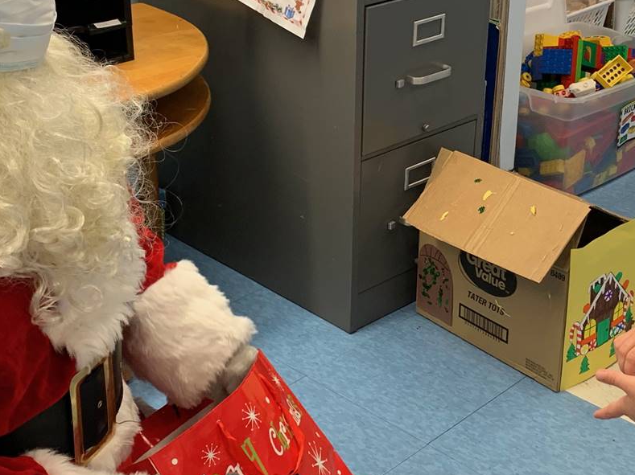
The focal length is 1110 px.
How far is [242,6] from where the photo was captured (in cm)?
243

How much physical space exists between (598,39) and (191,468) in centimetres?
229

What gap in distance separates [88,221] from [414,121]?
129 centimetres

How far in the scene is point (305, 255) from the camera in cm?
252

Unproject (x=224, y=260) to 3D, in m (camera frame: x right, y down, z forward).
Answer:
(-0.23, 0.06, 2.76)

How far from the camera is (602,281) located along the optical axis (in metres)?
2.27

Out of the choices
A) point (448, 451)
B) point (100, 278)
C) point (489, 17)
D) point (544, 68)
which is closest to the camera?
point (100, 278)

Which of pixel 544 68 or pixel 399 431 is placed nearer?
pixel 399 431

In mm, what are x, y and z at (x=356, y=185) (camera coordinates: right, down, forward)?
(85, -112, 2352)

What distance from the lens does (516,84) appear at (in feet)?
9.23

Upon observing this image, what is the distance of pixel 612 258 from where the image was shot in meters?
2.27

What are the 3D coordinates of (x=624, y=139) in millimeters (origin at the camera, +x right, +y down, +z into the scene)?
(885, -284, 3154)

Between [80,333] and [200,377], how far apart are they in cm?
28

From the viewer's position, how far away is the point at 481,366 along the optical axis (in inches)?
93.2

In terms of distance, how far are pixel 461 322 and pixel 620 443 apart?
1.52ft

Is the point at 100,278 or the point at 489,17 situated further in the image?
the point at 489,17

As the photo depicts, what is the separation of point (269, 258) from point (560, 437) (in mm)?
824

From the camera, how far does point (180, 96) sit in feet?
7.93

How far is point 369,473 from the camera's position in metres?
2.05

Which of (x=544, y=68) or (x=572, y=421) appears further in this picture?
(x=544, y=68)

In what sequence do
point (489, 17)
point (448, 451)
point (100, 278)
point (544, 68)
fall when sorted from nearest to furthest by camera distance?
point (100, 278), point (448, 451), point (489, 17), point (544, 68)

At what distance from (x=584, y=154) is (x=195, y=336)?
71.1 inches

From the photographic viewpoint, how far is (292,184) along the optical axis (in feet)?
8.14
